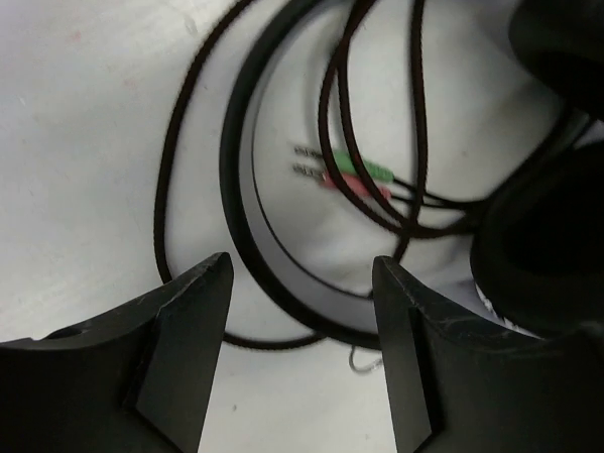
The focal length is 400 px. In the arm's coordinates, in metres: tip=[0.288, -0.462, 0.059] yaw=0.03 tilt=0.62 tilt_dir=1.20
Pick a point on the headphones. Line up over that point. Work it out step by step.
Headphones: pixel (559, 248)
Going straight down, the gripper lands at: (283, 232)
Error right in the picture ≈ 0.102 m
Error up in the picture ≈ 0.002 m
Picture right, in the arm's axes = (cos(yaw), sin(yaw)) = (cos(0.03), sin(0.03)) = (1.000, 0.030)
Picture up, in the arm's axes = (-sin(yaw), cos(yaw)) = (-0.030, 1.000)
Move = error right × picture right + error up × picture up = 0.102 × (1.000, 0.030) + 0.002 × (-0.030, 1.000) = (0.102, 0.005) m
Target = tip + move = (0.288, -0.462) + (0.102, 0.005) = (0.390, -0.457) m
Length of the move = √(0.102² + 0.005²) = 0.102 m
Lined up already (within 0.02 m)? 0.102 ≥ 0.02, so no
